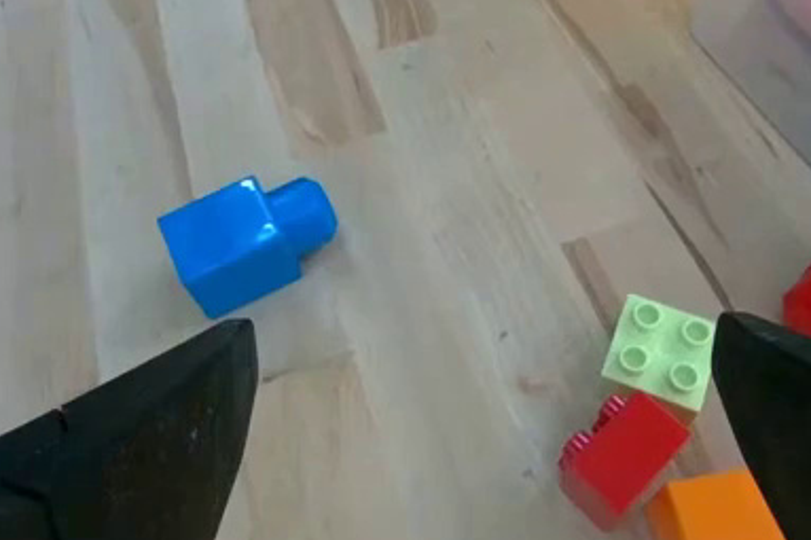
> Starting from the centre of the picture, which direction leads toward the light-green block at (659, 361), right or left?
right
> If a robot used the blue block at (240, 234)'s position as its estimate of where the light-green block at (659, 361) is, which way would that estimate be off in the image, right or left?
left
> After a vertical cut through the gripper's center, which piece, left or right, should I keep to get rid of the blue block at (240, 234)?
right
